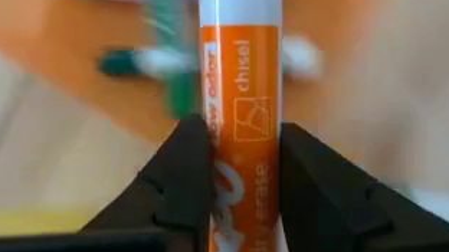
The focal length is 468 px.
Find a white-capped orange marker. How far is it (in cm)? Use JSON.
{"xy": [241, 71], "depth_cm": 9.3}
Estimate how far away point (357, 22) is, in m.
0.253
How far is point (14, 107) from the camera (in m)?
0.290
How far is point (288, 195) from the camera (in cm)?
8.8
